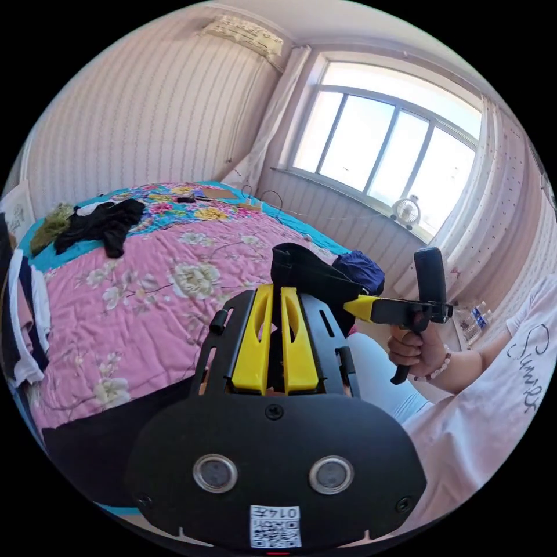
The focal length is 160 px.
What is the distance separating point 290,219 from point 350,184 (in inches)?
34.56

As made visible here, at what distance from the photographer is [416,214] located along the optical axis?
3.627 feet

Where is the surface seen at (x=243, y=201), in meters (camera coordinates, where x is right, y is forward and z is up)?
(-0.313, 1.243, 0.690)

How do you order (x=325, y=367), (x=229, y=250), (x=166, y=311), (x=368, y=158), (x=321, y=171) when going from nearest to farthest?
(x=325, y=367) → (x=166, y=311) → (x=229, y=250) → (x=368, y=158) → (x=321, y=171)

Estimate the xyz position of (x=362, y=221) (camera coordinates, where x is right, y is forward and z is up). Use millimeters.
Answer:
(807, 1418, 612)

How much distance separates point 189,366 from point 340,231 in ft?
5.526

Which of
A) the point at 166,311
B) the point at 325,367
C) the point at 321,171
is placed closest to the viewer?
the point at 325,367

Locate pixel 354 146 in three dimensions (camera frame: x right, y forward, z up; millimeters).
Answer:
(755, 1212, 1415)

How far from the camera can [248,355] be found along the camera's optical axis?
0.232 ft

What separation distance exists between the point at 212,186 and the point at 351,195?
55.89 inches

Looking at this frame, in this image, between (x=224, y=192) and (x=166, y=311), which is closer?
(x=166, y=311)

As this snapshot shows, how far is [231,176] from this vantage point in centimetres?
157.7

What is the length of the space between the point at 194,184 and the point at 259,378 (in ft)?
6.015

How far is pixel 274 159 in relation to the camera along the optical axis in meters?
1.591

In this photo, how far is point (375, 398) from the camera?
0.313m

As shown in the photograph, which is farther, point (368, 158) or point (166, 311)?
point (368, 158)

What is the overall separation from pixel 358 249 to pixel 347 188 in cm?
65.6

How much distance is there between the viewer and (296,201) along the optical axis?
1706 millimetres

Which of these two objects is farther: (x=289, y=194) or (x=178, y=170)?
(x=289, y=194)

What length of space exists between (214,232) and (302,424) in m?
0.805

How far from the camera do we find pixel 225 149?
140.4 cm

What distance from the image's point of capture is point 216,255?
0.606 metres

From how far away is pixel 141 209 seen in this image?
64.6cm
